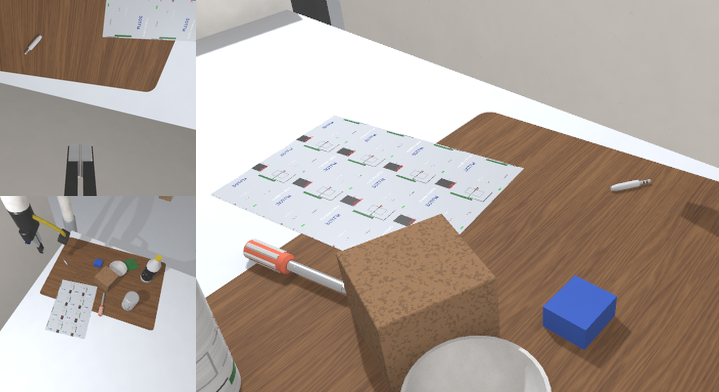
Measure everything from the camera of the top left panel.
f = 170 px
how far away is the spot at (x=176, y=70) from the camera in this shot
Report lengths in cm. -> Roughly 34 centimeters.
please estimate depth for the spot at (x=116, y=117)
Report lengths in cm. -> Roughly 62 centimeters.
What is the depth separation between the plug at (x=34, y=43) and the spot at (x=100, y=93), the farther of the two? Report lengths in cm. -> Roughly 7 centimeters.
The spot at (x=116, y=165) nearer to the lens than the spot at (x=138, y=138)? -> Yes.
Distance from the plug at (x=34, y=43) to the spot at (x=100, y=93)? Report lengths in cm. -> Roughly 16 centimeters.
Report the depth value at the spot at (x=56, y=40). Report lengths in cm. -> Roughly 29 centimeters.
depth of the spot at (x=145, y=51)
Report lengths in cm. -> Roughly 32 centimeters.
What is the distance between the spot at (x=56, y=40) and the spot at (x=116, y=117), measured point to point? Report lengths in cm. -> Roughly 39 centimeters.
